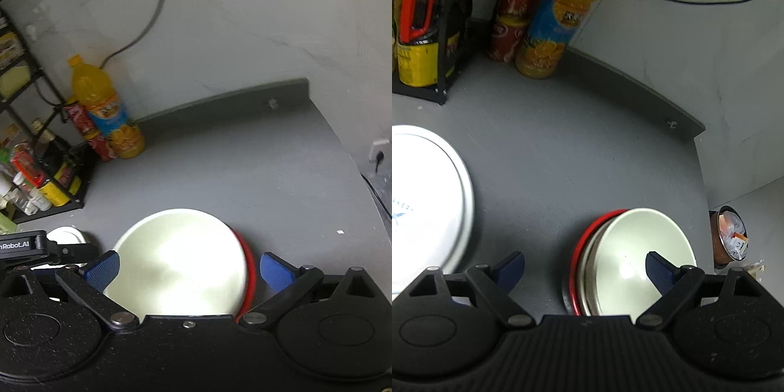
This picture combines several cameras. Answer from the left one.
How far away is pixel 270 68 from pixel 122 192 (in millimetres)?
433

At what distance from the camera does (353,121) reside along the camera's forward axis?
1.689ft

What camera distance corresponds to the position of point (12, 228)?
0.543 m

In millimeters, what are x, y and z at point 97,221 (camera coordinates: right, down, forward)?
(-209, 54, 441)

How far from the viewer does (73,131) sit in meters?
0.541

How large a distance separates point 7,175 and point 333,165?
2.682ft

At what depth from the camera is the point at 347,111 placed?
491 millimetres

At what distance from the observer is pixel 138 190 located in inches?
17.89

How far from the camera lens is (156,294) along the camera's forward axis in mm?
251

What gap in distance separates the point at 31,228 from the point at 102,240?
0.330m

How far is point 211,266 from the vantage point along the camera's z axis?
0.824 feet

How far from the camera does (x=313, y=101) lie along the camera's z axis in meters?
0.481

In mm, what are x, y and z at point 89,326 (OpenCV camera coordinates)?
(-28, 35, 48)

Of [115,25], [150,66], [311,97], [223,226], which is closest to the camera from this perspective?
[223,226]

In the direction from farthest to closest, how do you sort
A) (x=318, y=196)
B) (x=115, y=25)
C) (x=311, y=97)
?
(x=311, y=97), (x=115, y=25), (x=318, y=196)

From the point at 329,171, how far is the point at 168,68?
385 mm

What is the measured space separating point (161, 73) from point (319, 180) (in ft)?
1.287

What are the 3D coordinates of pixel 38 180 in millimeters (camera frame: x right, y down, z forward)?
(-362, -36, 425)

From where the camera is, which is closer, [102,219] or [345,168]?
[345,168]

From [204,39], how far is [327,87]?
322mm

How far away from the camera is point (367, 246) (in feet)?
0.787

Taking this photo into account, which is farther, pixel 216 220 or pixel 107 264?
pixel 216 220

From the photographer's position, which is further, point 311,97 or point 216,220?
point 311,97
